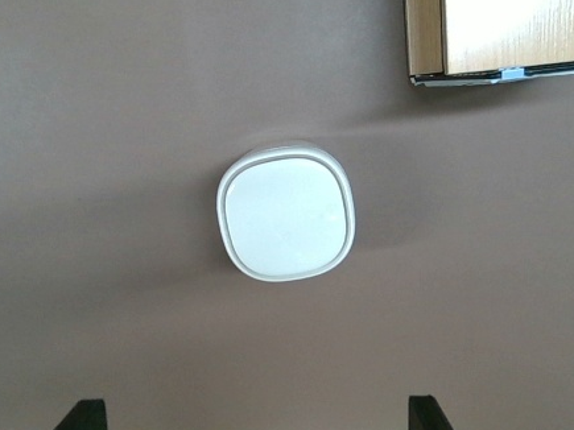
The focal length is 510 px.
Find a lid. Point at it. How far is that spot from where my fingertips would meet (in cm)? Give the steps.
Where the fingertips would meet: pixel (263, 391), depth ≈ 15.5 cm
Lid: pixel (284, 203), depth ≈ 49.9 cm
Ahead = object depth - fingertip depth = 49.9 - 15.5 = 34.4 cm
Right of the fingertips ≈ -0.1 cm
Down from the fingertips ≈ -6.6 cm
Total distance = √(ahead² + right² + down²) = √(34.4² + (-0.1)² + (-6.6)²) = 35.0 cm
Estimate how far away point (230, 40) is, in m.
0.59
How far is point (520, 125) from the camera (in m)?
0.61
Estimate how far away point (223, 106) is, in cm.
61.0
